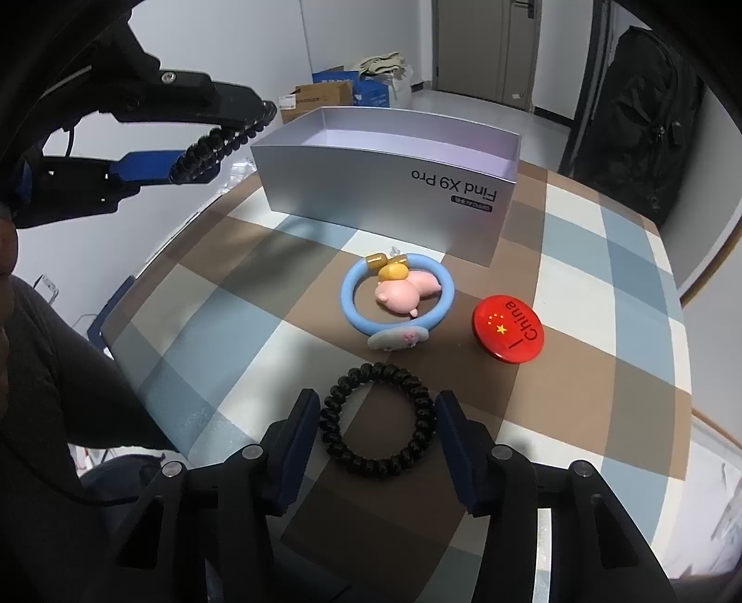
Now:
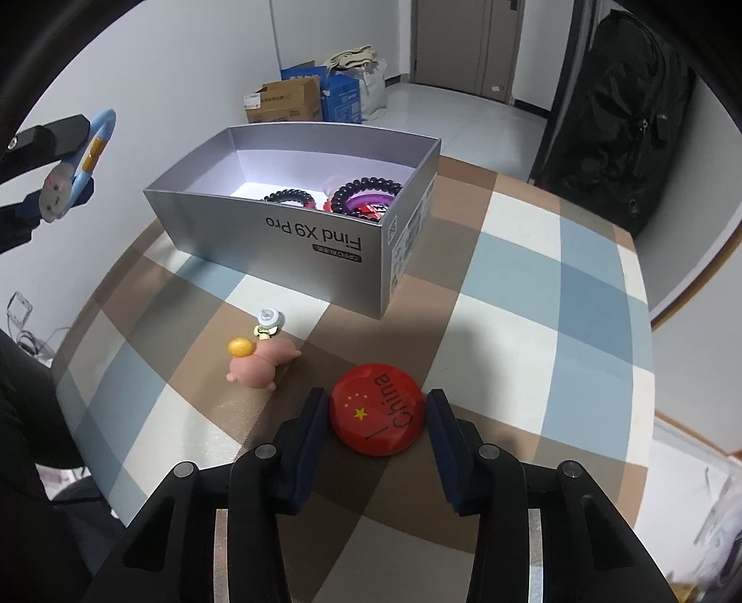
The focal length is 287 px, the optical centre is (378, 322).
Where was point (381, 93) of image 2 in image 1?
[408, 98]
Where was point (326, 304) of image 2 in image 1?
[441, 254]
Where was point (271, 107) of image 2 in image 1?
[306, 108]
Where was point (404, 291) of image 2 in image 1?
[500, 248]
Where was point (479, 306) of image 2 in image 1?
[557, 263]
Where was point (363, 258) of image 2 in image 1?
[494, 208]
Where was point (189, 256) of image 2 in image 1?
[287, 215]
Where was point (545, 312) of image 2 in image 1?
[602, 272]
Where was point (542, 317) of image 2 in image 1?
[601, 275]
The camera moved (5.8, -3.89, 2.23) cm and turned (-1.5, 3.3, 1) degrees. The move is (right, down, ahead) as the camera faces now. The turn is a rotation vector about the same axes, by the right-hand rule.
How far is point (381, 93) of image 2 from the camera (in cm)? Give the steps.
Same point in image 1: (408, 98)
Lens distortion: too large to triangulate
Depth ≈ 117.8 cm
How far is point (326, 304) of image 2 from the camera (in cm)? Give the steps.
Same point in image 1: (441, 254)
Lens distortion: small
With the camera's turn undone = (441, 254) rotated by (1.5, -3.3, -1) degrees = (423, 246)
Disparity in x = 423 - 326 = 97 px
Pixels from centre = 423 - 378 = 45 px
Depth = (focal length · move right - pixels from centre · move ahead) / disparity = (287 · 5.8 - 45 · 2.23) / 97 = (1664.6 - 100.35) / 97 = 1564.25 / 97 = 16.1 cm
